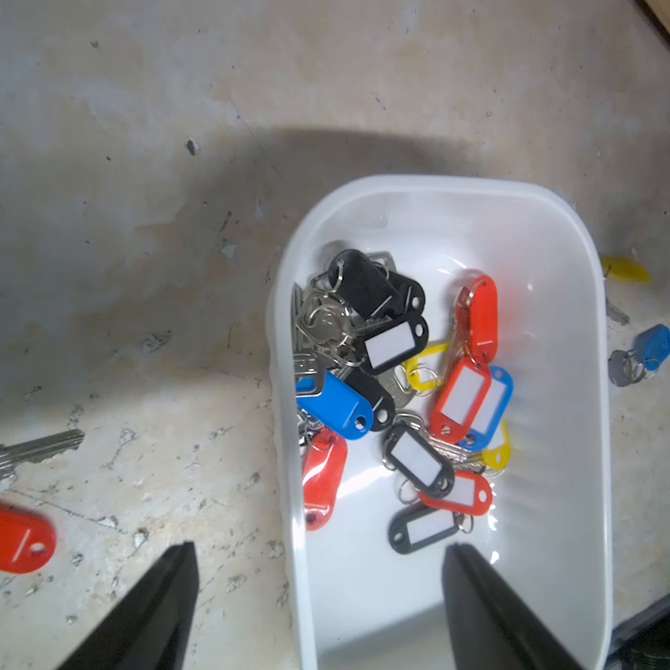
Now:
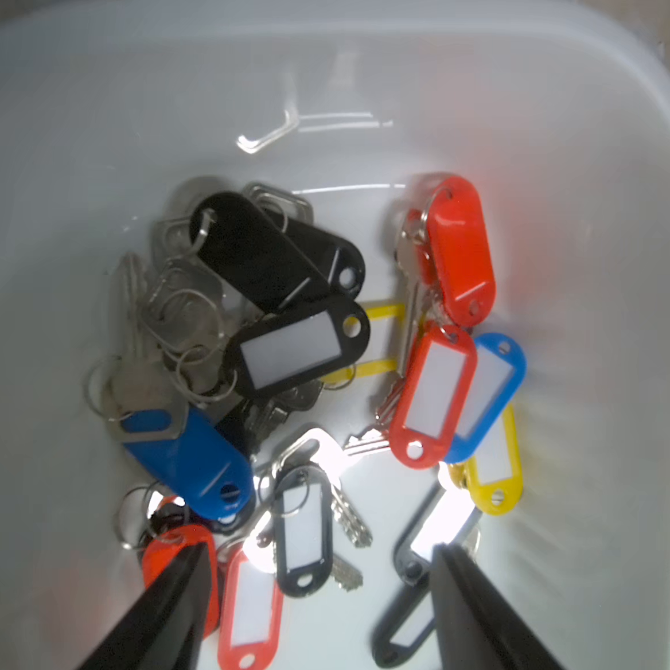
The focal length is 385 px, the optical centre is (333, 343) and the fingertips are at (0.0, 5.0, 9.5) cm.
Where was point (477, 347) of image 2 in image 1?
[489, 373]
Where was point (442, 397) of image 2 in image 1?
[466, 400]
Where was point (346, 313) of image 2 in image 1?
[416, 323]
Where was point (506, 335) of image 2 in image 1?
[502, 368]
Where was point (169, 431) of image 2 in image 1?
[313, 391]
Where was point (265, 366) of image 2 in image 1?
[377, 353]
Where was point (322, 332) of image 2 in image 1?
[405, 334]
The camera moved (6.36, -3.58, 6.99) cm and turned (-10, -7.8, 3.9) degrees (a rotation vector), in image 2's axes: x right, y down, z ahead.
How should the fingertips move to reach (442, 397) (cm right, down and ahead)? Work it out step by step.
Same point in image 1: (466, 400)
Lens distortion: small
Without the rotation = (466, 400) rotated by (10, 7.8, -3.9) degrees = (528, 322)
Parallax in x = 528 - 442 = 86 px
Pixels from centre = 528 - 333 = 195 px
Depth = (focal length * move right - pixels from centre * move ahead) / parallax = (385 * 6.36 - 195 * 6.99) / 86 = (2448.6 - 1363.05) / 86 = 1085.55 / 86 = 12.6 cm
Right of the camera = (x - centre x) * depth / focal length = (442 - 333) * 12.6 / 385 = 3.6 cm
Down from the camera = (y - centre y) * depth / focal length = (397 - 343) * 12.6 / 385 = 1.8 cm
From the fingertips = (right, down, depth) - fingertips = (3.6, 1.8, 12.6) - (0.0, 5.0, 9.5) = (3.6, -3.2, 3.1) cm
Between the fingers? no
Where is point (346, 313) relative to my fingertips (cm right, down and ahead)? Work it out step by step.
Same point in image 1: (416, 323)
Lens distortion: small
Without the rotation = (416, 323) rotated by (10, 7.8, -3.9) degrees = (472, 244)
Parallax in x = 472 - 346 = 126 px
Pixels from centre = 472 - 333 = 139 px
Depth = (focal length * move right - pixels from centre * move ahead) / parallax = (385 * 6.36 - 139 * 6.99) / 126 = (2448.6 - 971.61) / 126 = 1476.99 / 126 = 11.7 cm
Right of the camera = (x - centre x) * depth / focal length = (346 - 333) * 11.7 / 385 = 0.4 cm
Down from the camera = (y - centre y) * depth / focal length = (313 - 343) * 11.7 / 385 = -0.9 cm
From the fingertips = (right, down, depth) - fingertips = (0.4, -0.9, 11.7) - (0.0, 5.0, 9.5) = (0.4, -5.9, 2.2) cm
Between the fingers? no
